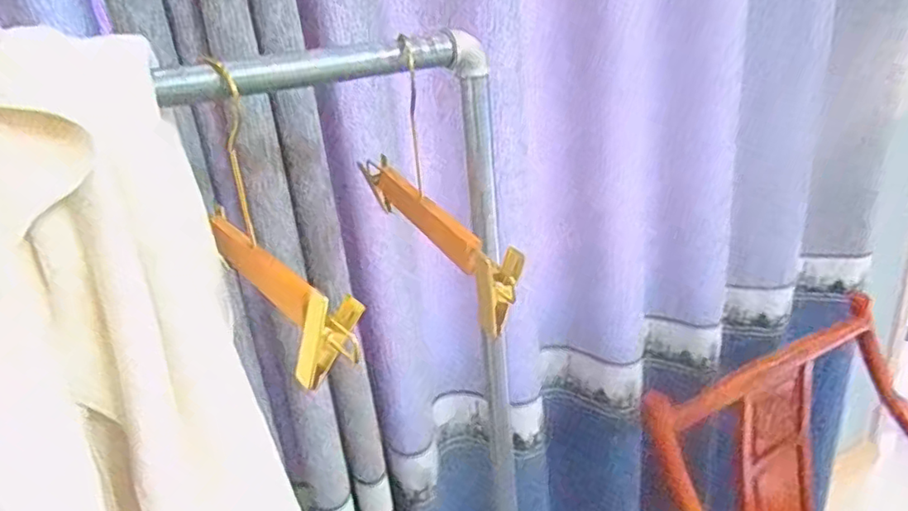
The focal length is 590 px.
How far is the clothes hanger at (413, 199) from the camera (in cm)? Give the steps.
Opposite edges: (405, 42), (495, 339)
Real size ≈ 26.1 cm
Size in pixels = sqrt((495 - 405)^2 + (339 - 42)^2) = 310 px
Distance = focal length * real size / size in pixels = 590 * 26.1 / 310 = 49.7 cm
